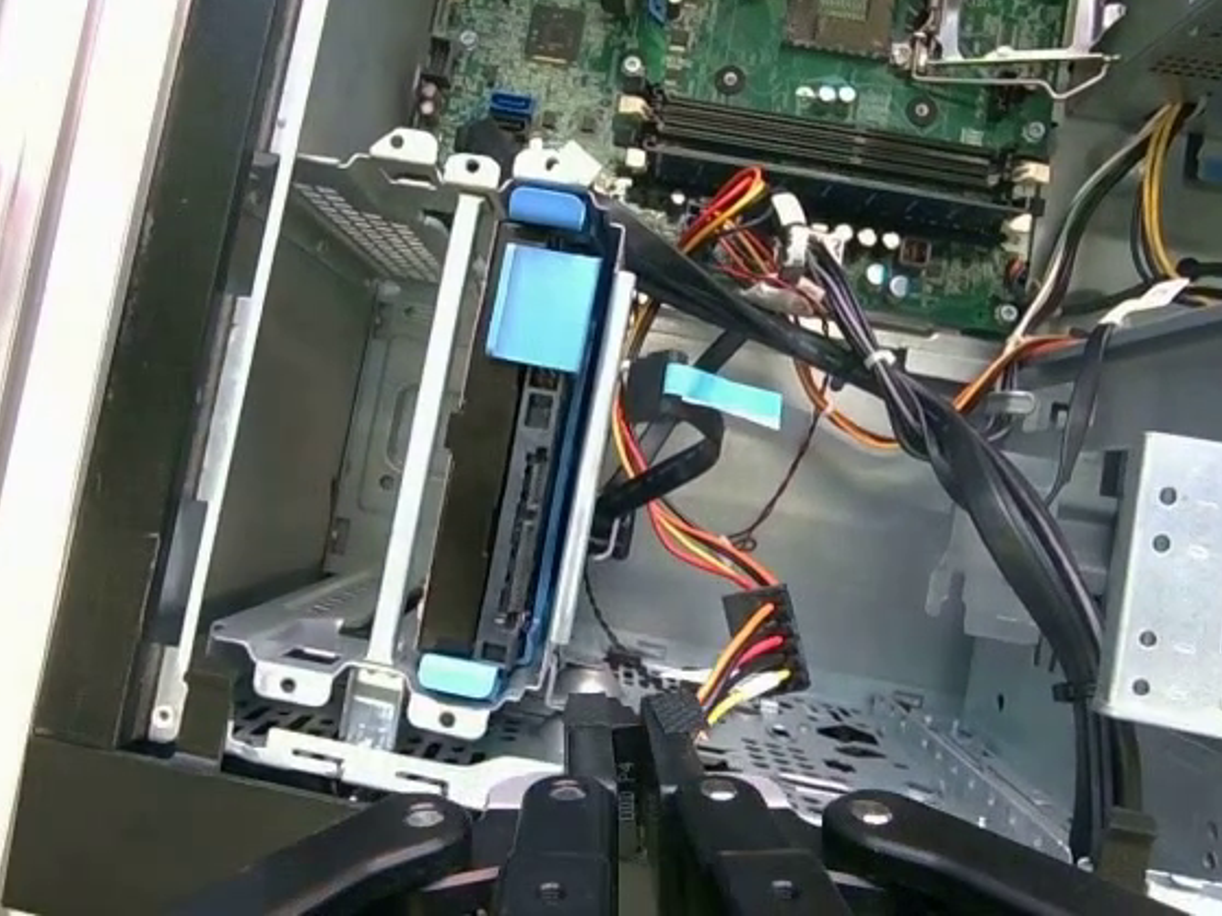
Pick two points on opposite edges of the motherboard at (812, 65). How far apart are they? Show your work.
Real size ≈ 24.3 cm
Opposite edges: (440, 3), (1052, 105)
Size in the image = √((1052 − 440)² + (105 − 3)²) = 620 px
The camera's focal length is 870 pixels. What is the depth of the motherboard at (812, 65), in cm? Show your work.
Depth = focal length × real size / size in the image = 870 × 24.3 / 620 = 34.1 cm
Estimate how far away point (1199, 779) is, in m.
0.195
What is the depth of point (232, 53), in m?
0.184
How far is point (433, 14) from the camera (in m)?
0.345
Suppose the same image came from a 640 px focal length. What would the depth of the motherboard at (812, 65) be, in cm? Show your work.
Depth = focal length × real size / size in the image = 640 × 24.3 / 620 = 25.1 cm
